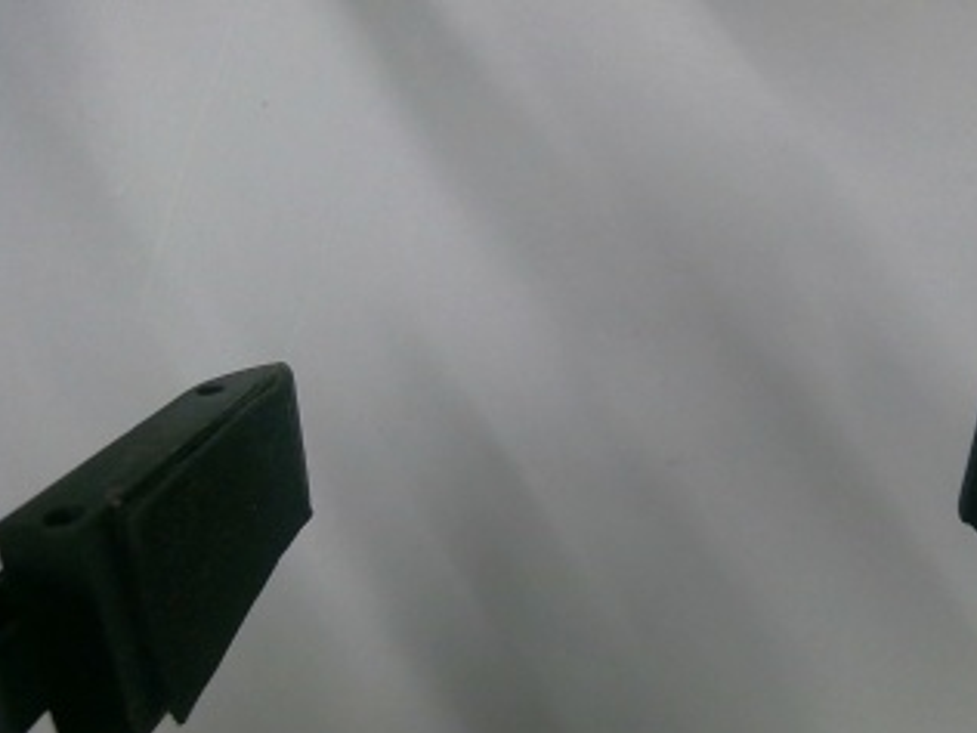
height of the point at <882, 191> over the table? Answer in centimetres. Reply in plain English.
Relative to the table, the height of the point at <882, 191> is 0.0 cm.
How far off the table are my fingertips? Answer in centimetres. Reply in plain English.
The tool tip's height over the table is 3.5 cm.
